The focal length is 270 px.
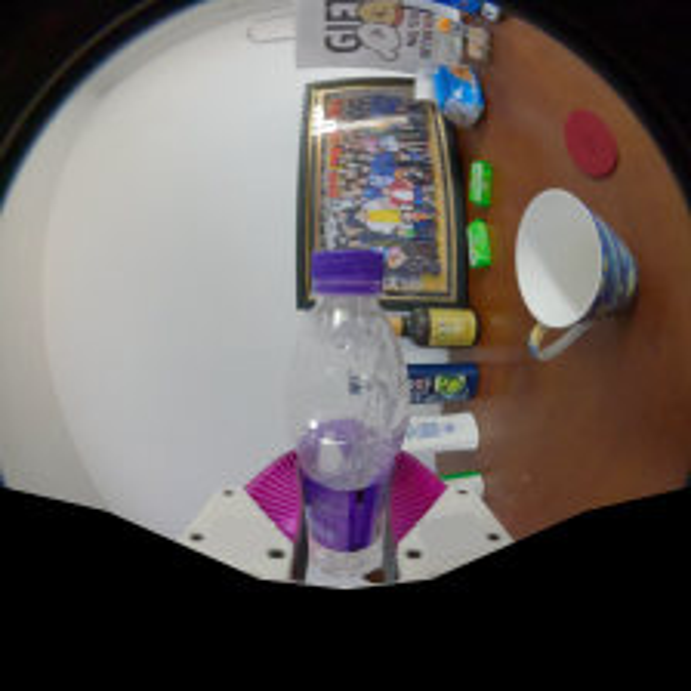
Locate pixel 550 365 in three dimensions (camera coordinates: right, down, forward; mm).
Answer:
(241, 26, 250)

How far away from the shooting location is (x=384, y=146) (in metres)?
0.461

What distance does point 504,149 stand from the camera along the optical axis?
0.271 meters

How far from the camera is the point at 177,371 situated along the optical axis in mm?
638

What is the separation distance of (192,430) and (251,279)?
475 mm

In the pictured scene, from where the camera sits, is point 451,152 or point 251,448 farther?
point 251,448

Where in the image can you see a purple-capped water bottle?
(347,402)

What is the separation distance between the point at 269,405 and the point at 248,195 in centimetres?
52.6

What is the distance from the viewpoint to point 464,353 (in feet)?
1.694

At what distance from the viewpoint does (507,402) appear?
345 mm

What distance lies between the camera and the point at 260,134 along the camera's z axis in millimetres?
512

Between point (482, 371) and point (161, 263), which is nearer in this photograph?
point (482, 371)

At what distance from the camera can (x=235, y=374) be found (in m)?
0.636

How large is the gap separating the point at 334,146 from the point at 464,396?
0.586 meters

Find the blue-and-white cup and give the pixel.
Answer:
[569, 254]

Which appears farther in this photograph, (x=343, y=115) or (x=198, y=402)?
(x=198, y=402)

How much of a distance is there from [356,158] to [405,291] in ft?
1.022

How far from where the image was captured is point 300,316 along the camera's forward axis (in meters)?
0.608

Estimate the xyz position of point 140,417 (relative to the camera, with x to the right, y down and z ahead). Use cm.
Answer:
(-69.3, 24.8, 67.3)
